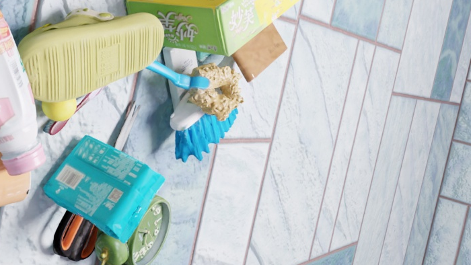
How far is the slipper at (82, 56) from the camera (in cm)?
71.6
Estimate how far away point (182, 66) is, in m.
0.921
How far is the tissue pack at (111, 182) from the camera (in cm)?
74.9
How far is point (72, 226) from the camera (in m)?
0.831
